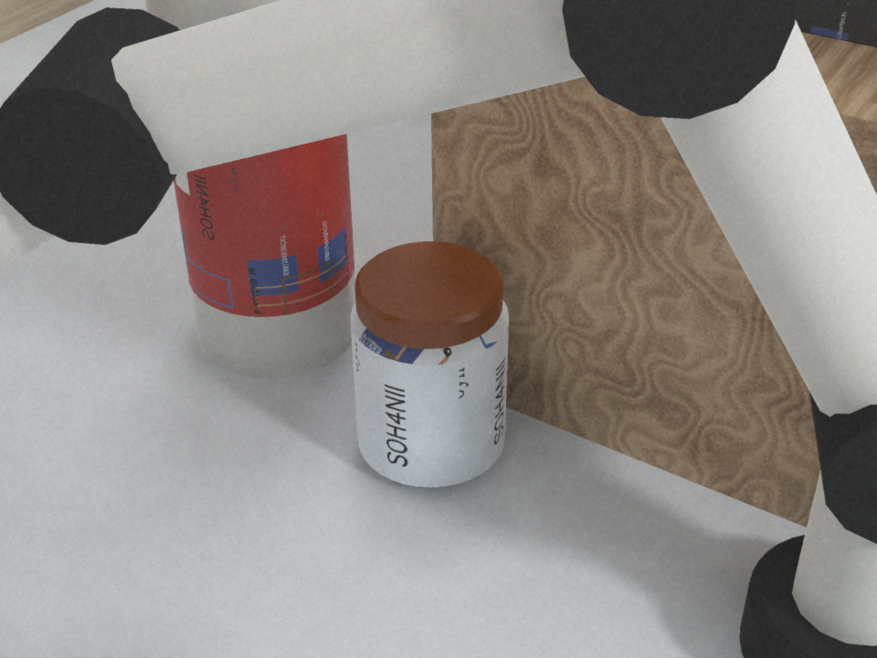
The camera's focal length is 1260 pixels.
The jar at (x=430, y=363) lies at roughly fifty-four centimetres from the camera.
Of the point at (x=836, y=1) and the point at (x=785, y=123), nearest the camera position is the point at (x=785, y=123).
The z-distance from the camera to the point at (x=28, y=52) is ninety-nine centimetres.
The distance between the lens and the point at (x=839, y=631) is forty-eight centimetres.
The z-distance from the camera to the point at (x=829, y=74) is forty-nine centimetres.
